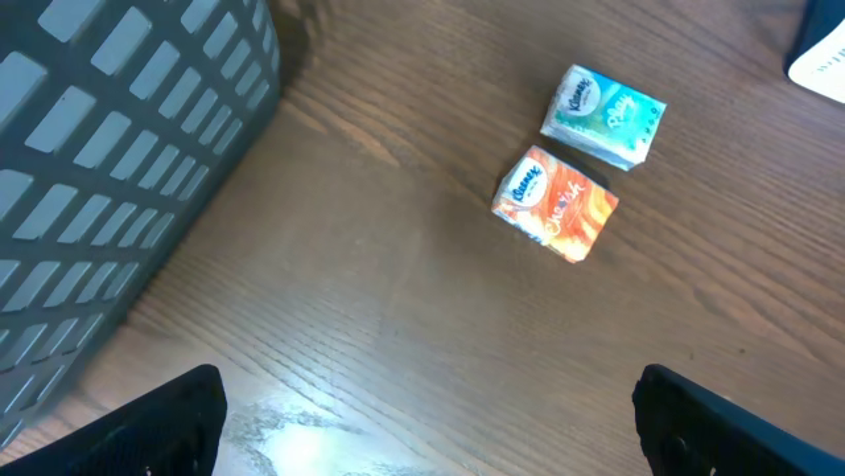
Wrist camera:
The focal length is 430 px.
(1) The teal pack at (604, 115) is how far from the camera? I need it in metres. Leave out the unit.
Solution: 0.31
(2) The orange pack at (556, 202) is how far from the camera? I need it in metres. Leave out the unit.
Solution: 0.30
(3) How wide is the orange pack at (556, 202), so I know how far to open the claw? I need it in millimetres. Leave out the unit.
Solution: 76
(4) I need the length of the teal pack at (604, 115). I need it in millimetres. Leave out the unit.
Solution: 77
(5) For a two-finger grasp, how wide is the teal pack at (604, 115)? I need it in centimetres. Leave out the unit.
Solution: 5
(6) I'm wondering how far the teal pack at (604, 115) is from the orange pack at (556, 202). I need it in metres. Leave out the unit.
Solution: 0.07
